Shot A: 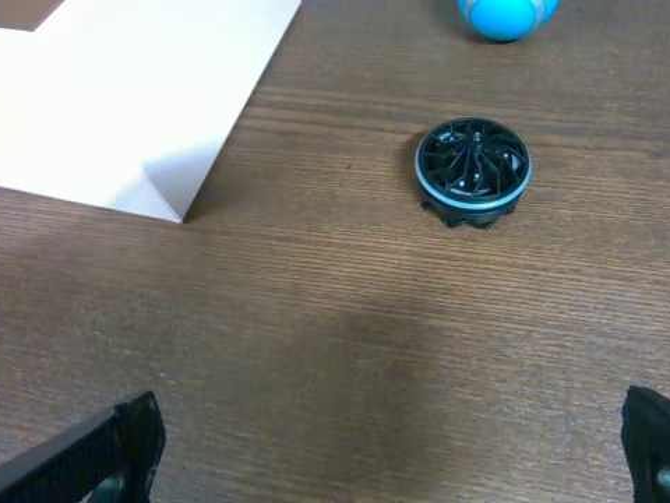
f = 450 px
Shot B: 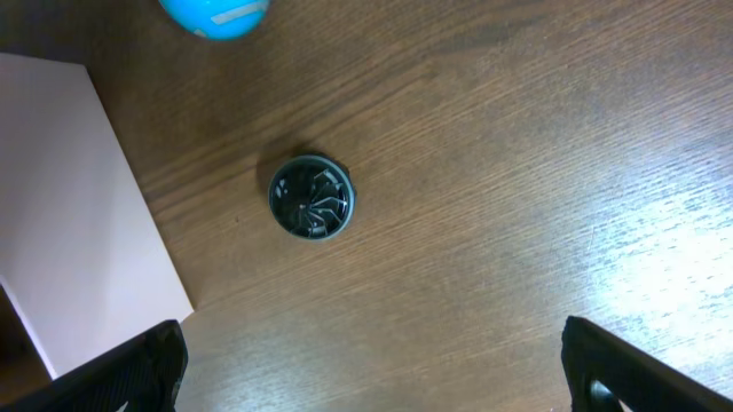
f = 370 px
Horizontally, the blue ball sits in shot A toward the right.
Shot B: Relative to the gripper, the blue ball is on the left.
